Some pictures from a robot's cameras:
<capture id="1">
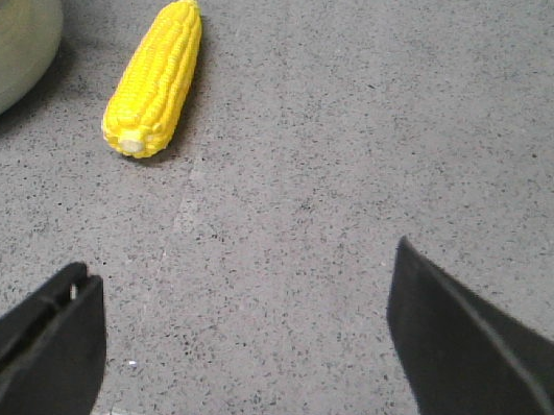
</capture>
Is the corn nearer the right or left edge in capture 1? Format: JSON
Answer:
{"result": "left"}
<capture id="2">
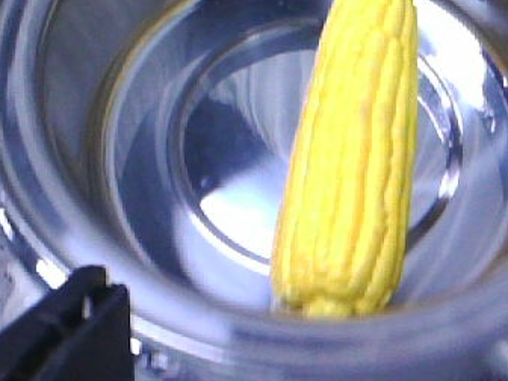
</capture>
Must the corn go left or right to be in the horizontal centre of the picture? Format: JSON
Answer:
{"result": "left"}
